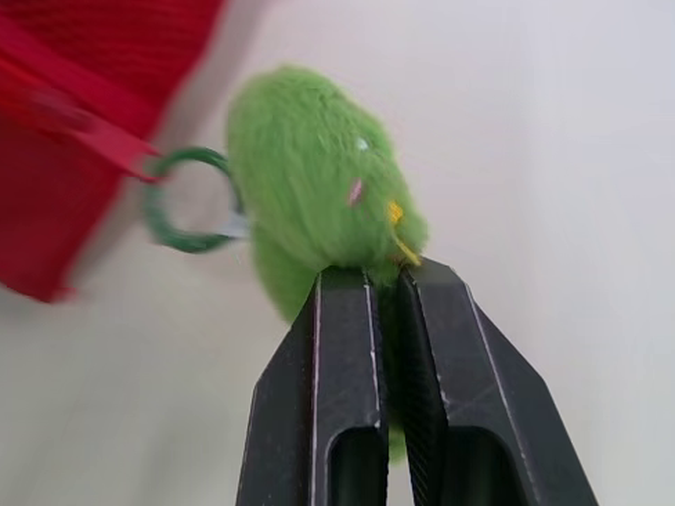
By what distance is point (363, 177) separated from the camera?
8.9 cm

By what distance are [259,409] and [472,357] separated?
2.6cm

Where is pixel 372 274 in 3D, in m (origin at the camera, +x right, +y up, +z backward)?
(0.006, -0.003, -0.087)

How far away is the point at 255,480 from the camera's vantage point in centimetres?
5.8

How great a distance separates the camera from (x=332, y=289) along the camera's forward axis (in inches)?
3.08

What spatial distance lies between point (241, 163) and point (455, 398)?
0.057 metres

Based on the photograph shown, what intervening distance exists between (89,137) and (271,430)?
0.077 metres

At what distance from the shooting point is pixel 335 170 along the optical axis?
0.292ft

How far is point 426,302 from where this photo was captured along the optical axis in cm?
7.4

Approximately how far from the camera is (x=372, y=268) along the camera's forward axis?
0.287 feet

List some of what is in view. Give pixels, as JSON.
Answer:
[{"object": "green ring", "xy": [190, 199]}]

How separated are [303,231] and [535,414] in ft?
0.148

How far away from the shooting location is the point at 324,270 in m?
0.086

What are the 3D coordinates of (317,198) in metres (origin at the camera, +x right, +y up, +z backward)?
(-0.003, 0.009, -0.089)

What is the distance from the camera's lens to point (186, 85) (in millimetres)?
141
